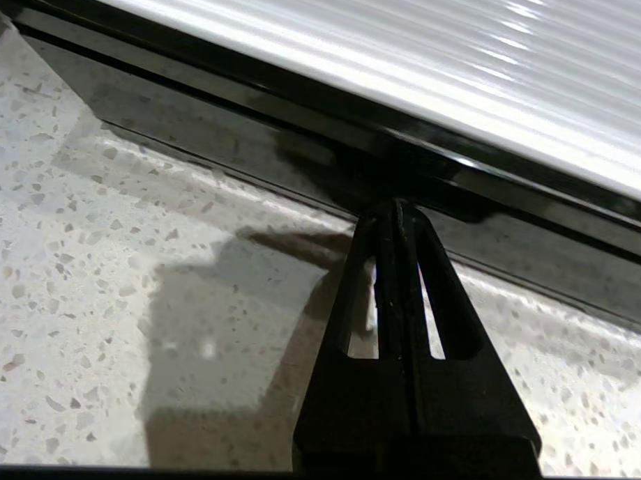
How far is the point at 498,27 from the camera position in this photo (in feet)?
0.357

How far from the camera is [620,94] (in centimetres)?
10.4

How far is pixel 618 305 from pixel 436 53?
3.81 inches

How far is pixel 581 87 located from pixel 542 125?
0.017m

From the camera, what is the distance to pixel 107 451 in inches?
5.66

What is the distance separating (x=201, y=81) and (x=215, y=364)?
0.293ft

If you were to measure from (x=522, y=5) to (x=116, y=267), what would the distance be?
0.147 meters

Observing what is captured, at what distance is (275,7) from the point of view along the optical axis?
0.350 ft

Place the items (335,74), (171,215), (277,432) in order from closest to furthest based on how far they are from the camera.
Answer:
(335,74) → (277,432) → (171,215)

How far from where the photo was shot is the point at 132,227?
164 millimetres

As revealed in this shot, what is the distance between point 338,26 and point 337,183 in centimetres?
4.4

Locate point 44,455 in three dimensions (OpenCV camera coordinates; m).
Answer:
(-0.084, 0.066, 0.144)

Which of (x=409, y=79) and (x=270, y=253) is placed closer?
(x=409, y=79)

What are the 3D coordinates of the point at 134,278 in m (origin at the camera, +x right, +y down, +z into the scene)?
(-0.063, 0.013, 0.159)

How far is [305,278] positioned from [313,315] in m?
0.013

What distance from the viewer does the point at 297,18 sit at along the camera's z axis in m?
0.106

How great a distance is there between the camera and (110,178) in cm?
16.9

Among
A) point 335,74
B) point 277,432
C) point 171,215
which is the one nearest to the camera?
point 335,74

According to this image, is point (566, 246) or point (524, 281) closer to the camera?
point (566, 246)

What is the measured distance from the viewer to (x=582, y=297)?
14.2 centimetres

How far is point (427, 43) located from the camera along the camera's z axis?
0.347ft

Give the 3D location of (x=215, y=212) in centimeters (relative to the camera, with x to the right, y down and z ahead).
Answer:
(-3.7, -1.0, 16.6)
